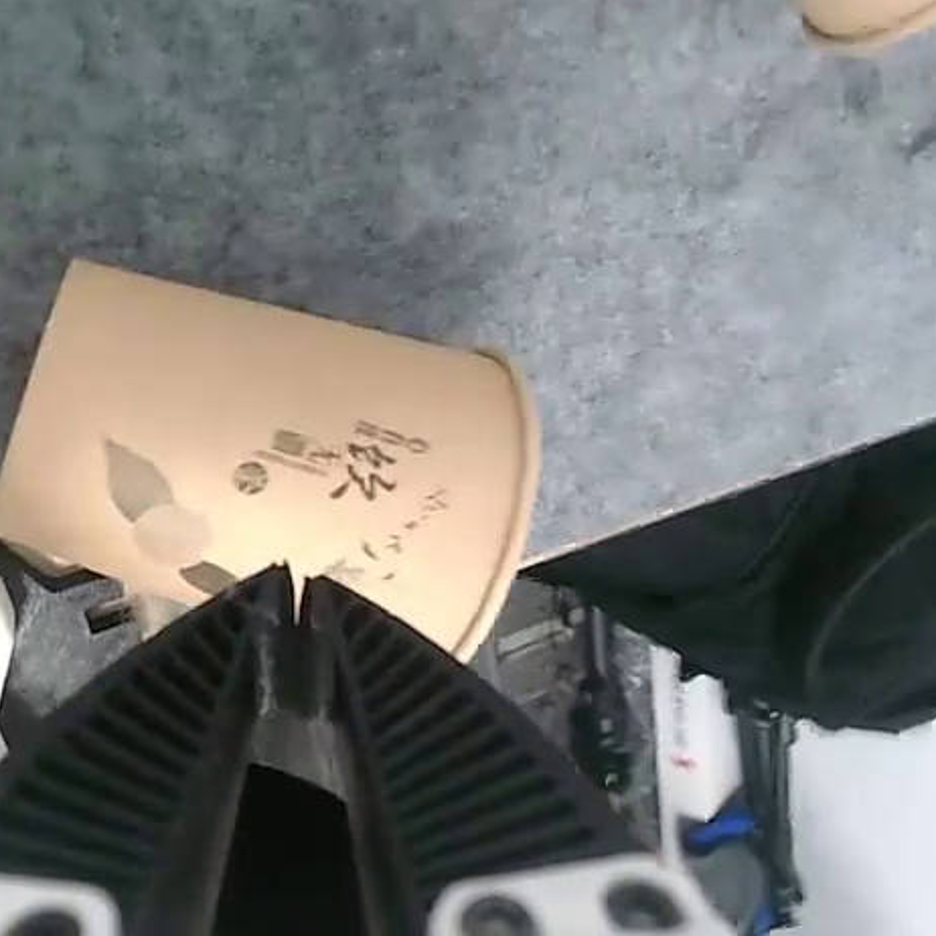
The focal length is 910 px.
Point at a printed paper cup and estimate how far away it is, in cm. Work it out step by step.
Location: (270, 460)
Endpoints: (20, 407), (527, 526)
Size in the image = sqrt((527 - 20)**2 + (526 - 407)**2) = 521 px
Physical size ~ 9.3 cm
Distance = focal length * physical size / size in the image = 910 * 9.3 / 521 = 16.2 cm
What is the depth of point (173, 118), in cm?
18.5
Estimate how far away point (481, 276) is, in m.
0.219
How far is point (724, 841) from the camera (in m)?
1.187
